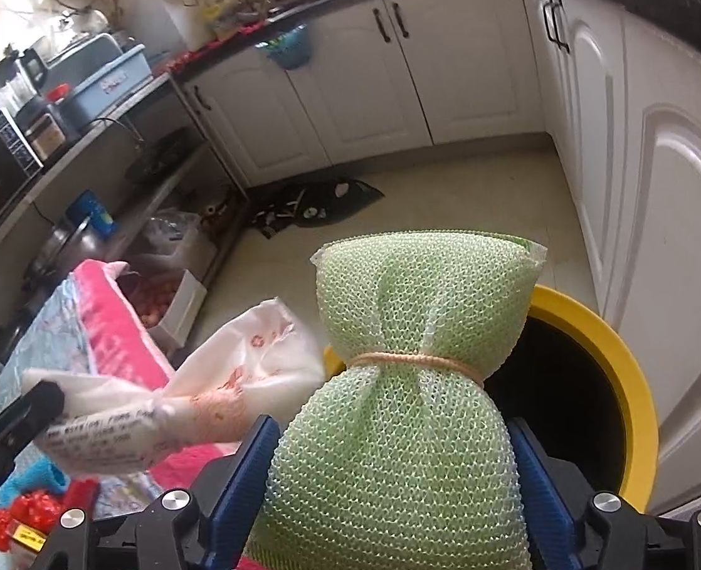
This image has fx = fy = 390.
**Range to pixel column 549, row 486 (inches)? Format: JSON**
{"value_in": 2.8}

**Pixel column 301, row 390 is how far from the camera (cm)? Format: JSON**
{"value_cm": 16.2}

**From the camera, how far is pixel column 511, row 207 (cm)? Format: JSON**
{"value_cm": 110.0}

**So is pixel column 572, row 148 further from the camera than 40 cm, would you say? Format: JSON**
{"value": true}

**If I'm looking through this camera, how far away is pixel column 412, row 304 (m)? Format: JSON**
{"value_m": 0.117}

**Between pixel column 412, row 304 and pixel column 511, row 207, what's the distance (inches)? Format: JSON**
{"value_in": 44.0}

